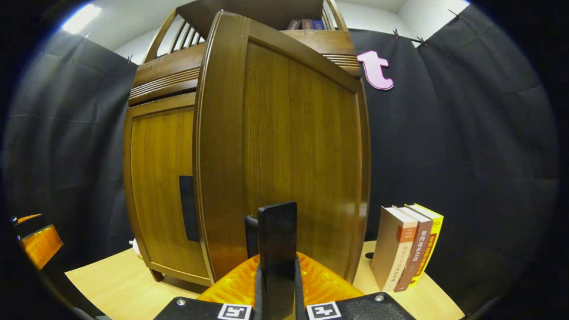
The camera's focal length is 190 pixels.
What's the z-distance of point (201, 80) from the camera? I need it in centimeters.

12.8

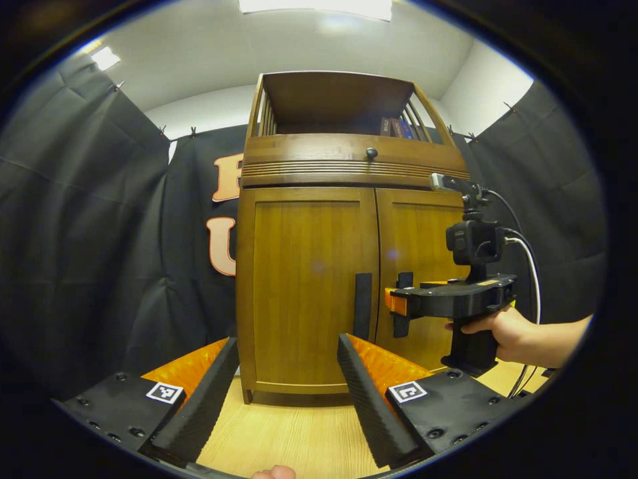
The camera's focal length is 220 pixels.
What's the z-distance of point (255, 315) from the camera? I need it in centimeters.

38.6

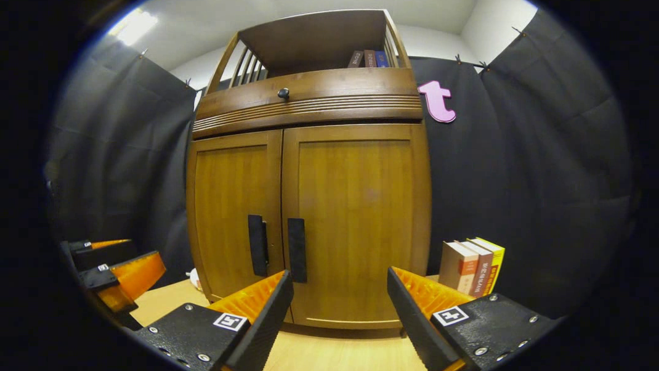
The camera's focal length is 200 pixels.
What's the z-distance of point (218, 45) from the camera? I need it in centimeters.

131.8

